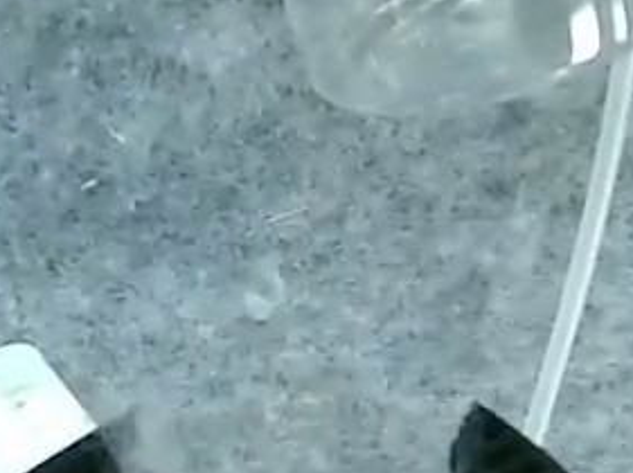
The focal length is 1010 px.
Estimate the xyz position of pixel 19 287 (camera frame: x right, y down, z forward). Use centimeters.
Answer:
(-4.3, 0.7, 14.4)

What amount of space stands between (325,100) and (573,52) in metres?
0.03

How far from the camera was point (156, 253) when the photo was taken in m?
0.14

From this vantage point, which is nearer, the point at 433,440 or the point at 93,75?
the point at 93,75

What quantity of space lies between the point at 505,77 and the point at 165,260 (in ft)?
0.17

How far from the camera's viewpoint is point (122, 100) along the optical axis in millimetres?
134

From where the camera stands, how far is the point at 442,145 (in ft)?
0.47

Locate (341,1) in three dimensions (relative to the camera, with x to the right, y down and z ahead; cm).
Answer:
(0.3, -3.0, 13.3)

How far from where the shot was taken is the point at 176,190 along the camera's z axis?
0.14m

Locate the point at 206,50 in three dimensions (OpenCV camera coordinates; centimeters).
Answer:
(-1.4, -2.4, 13.3)

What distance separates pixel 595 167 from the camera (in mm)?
150

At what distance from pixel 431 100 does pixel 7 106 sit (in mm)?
57

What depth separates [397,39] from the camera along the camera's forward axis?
0.14m

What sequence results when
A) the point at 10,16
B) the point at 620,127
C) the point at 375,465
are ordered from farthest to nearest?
the point at 375,465 > the point at 620,127 > the point at 10,16

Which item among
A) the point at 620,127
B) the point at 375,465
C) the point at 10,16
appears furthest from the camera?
the point at 375,465

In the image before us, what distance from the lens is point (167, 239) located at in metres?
0.14

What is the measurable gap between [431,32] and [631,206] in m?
0.04

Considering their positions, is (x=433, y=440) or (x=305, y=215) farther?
(x=433, y=440)

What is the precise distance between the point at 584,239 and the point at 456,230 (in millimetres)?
19

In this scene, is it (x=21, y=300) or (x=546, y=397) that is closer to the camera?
(x=21, y=300)

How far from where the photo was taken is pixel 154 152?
5.43 inches

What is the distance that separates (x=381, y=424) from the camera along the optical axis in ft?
0.54
